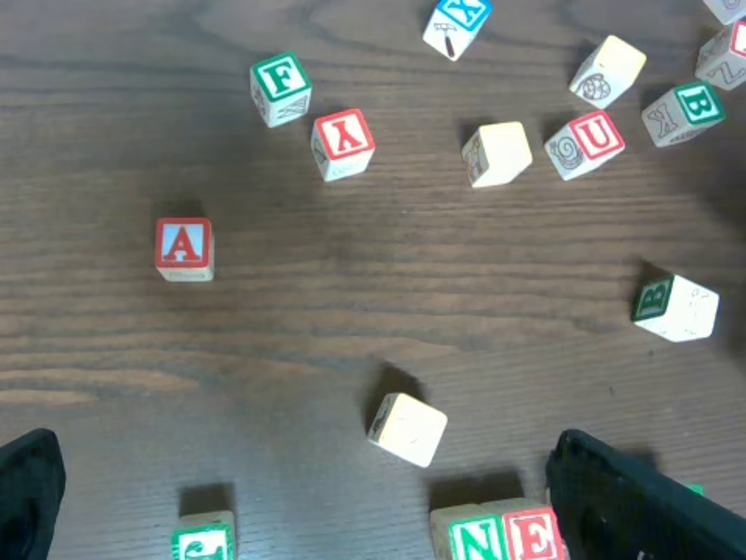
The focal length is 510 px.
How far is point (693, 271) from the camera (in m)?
0.343
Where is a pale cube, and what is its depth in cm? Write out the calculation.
Position in the image: (496, 154)
Edge pixels: (488, 124), (505, 182)
Span in the image = √((505 − 488)² + (182 − 124)²) = 60 px
True span ≈ 4.0 cm
Distance from the camera = focal length × true span / span in the image = 510 × 4.0 / 60 = 34.0 cm
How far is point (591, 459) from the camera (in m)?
0.081
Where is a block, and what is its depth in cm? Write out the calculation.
Position in the image: (611, 69)
Edge pixels: (587, 59), (628, 86)
Span in the image = √((628 − 587)² + (86 − 59)²) = 49 px
True span ≈ 3.3 cm
Distance from the camera = focal length × true span / span in the image = 510 × 3.3 / 49 = 34.3 cm
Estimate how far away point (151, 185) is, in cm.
32.4
